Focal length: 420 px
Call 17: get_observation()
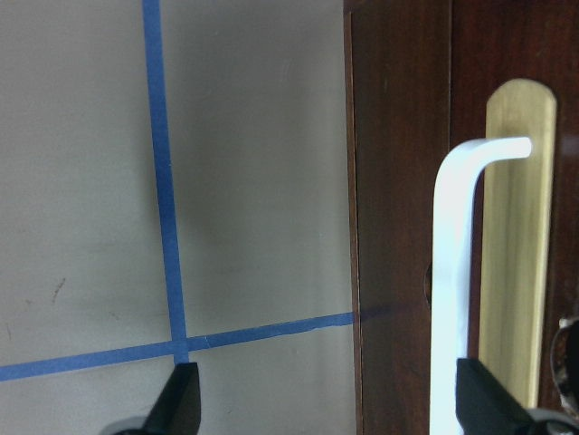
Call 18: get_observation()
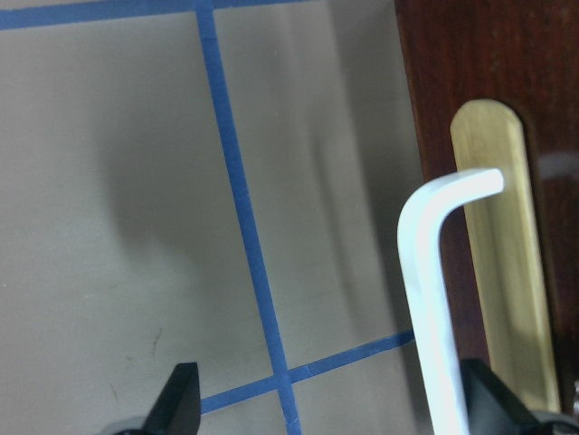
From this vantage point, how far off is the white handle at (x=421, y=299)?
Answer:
14 cm
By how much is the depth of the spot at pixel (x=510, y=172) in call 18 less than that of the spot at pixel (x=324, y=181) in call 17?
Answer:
16 cm
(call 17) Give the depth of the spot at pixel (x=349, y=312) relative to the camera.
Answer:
33 cm
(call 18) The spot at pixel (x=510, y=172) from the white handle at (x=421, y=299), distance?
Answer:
5 cm
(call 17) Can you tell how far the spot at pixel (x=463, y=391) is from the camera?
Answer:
14 cm
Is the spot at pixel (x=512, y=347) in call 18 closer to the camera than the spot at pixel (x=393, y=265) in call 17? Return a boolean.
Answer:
true
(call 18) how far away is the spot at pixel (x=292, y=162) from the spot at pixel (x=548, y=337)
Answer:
17 cm
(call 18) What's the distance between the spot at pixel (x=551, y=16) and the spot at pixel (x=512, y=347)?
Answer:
11 cm
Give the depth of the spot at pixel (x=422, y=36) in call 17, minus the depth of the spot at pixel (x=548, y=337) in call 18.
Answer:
7 cm
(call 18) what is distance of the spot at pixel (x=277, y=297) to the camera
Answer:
27 cm
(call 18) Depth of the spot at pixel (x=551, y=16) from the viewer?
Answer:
13 cm
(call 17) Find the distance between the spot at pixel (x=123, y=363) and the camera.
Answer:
28 cm
